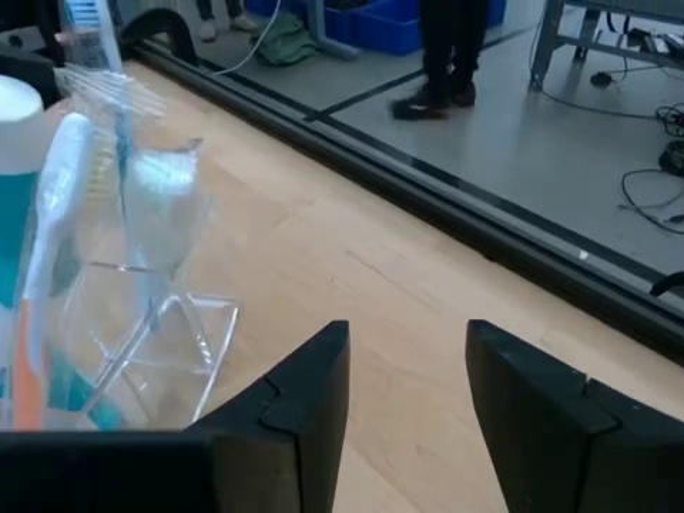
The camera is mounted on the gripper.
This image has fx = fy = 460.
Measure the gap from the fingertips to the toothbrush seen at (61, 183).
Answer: 10.1 centimeters
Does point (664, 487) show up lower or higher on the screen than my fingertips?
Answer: lower
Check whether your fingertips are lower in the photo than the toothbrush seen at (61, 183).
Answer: yes
